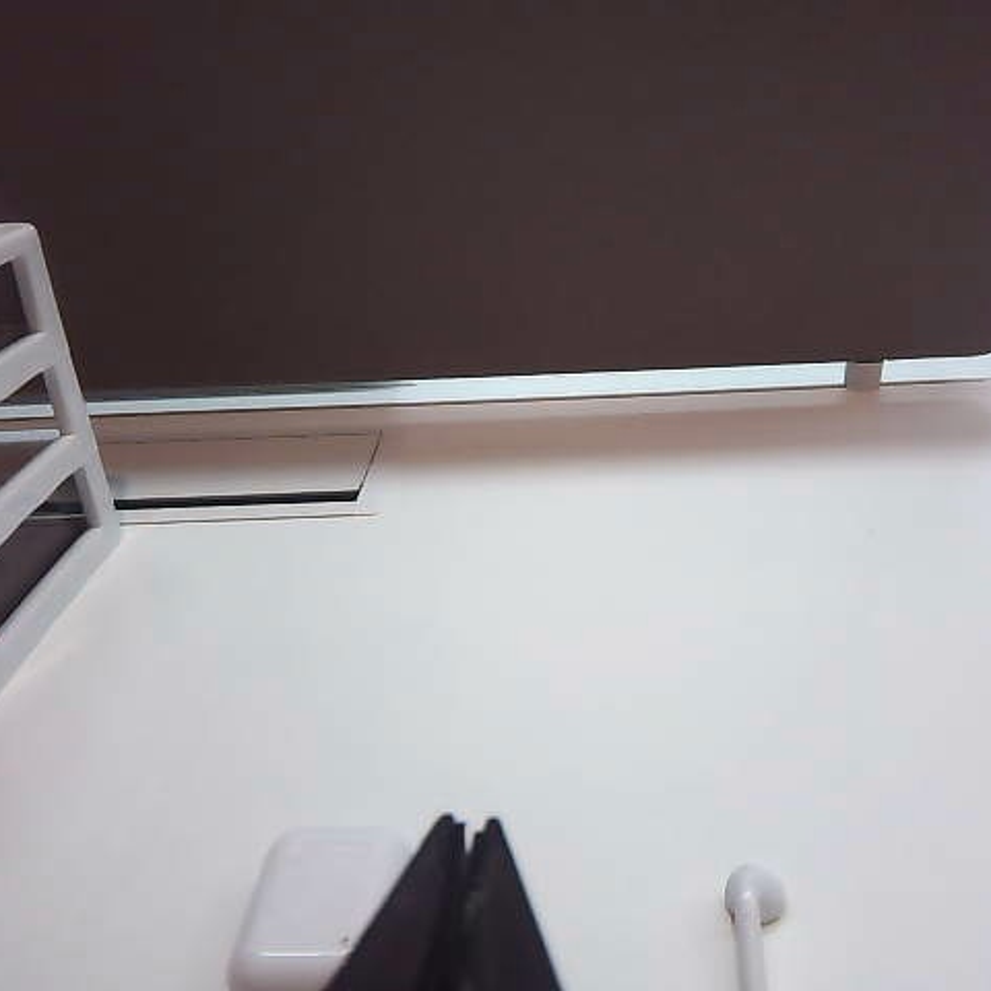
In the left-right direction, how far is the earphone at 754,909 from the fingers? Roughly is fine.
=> 6 centimeters right or so.
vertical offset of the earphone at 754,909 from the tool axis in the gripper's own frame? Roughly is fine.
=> You'd move 16 centimeters down.
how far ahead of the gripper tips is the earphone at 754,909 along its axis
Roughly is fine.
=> 11 centimeters more.
